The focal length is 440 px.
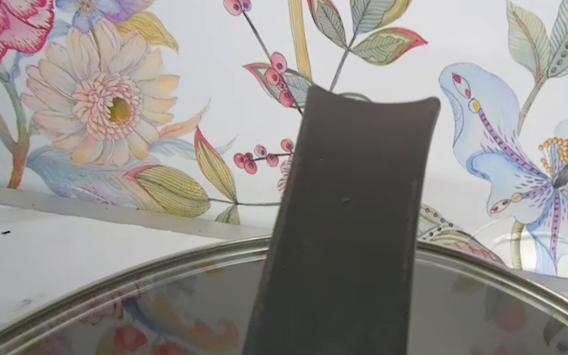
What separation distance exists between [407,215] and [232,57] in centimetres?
26.9

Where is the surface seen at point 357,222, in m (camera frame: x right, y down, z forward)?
(0.017, 0.009, 0.096)

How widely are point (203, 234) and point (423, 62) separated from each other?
215mm

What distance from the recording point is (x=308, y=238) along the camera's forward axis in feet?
0.311

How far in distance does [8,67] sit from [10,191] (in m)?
0.111

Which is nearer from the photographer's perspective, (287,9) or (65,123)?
(287,9)

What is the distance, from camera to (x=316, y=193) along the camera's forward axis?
101 millimetres

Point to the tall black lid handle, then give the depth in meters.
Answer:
(335, 292), 0.087 meters

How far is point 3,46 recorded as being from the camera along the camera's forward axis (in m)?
0.404

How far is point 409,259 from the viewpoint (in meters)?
0.089

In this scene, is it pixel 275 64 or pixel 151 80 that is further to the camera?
pixel 151 80

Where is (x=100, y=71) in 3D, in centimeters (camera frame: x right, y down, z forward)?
(-13.3, -7.7, 38.5)

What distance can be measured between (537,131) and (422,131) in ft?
0.738

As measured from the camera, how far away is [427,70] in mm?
290

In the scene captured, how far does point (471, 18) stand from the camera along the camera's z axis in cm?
26.2

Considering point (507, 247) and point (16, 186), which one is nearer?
point (507, 247)

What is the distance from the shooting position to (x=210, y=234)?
0.382 meters

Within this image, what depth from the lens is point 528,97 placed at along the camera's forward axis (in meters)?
0.271
